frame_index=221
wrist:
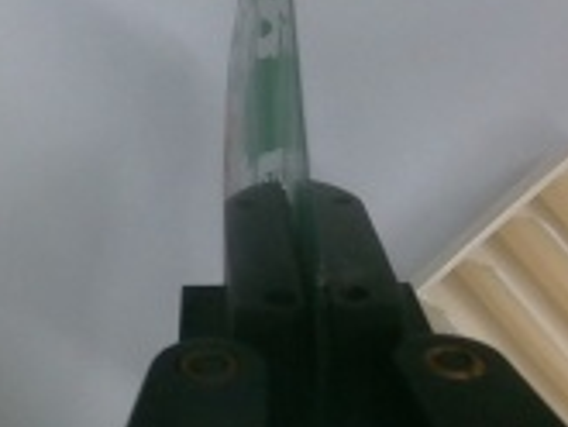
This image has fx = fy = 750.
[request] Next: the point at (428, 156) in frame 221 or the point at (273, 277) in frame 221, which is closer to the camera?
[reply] The point at (273, 277) in frame 221.
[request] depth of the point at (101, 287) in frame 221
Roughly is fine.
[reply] Approx. 342 millimeters.
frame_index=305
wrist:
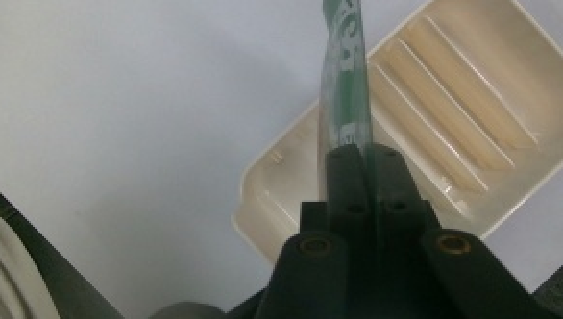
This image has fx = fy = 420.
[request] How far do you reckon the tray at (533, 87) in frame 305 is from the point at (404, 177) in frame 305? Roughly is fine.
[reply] Approx. 267 millimeters.
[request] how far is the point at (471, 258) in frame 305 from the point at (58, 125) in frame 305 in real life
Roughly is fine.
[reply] Approx. 394 millimeters.
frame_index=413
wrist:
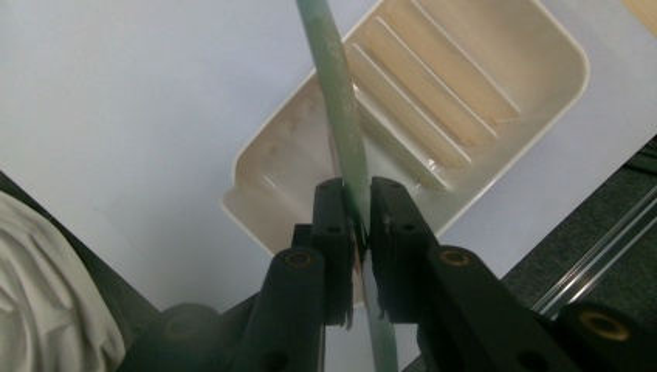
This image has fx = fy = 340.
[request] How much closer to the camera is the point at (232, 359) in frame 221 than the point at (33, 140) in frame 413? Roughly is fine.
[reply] 249 millimeters.
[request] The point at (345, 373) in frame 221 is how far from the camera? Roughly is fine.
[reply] Approx. 84 millimeters.
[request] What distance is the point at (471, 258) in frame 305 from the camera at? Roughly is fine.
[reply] Approx. 68 millimeters.
